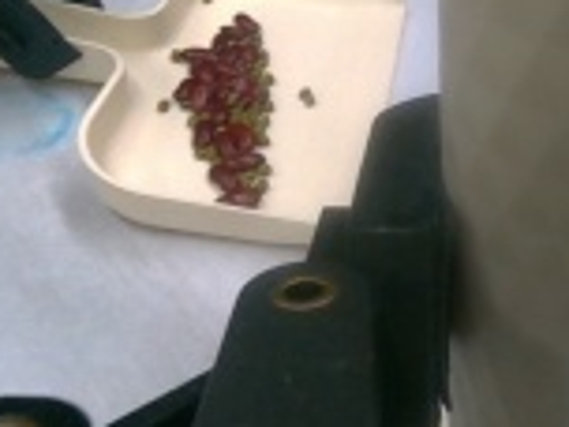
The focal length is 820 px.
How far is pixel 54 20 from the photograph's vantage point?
1.179ft

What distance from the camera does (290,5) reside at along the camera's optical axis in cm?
40.4

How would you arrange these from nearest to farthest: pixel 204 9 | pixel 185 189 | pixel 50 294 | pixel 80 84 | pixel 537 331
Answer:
pixel 537 331 → pixel 50 294 → pixel 185 189 → pixel 80 84 → pixel 204 9

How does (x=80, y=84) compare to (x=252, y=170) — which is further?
(x=80, y=84)

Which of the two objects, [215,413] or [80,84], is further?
[80,84]

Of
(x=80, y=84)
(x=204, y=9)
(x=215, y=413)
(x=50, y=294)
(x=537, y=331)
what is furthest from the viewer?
(x=204, y=9)

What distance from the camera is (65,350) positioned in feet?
0.873

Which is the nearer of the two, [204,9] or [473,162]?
[473,162]

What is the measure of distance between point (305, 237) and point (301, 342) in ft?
0.720

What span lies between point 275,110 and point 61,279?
4.27 inches

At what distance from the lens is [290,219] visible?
0.923ft

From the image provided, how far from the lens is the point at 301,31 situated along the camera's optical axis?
0.388m

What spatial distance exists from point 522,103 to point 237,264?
222mm

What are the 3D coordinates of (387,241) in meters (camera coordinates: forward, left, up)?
(0.077, -0.010, -0.003)

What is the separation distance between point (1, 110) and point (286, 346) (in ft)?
1.000

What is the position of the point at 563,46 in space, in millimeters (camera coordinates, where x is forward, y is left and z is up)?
(65, -23, 14)

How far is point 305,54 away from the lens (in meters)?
0.375

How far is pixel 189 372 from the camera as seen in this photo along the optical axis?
25.8 cm

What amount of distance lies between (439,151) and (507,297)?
0.018 meters

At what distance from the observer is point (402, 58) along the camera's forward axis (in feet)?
1.233

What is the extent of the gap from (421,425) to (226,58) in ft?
0.961

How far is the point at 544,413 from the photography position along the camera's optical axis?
9.7 cm

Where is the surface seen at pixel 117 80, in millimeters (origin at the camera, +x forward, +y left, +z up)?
(329, 62, 52)
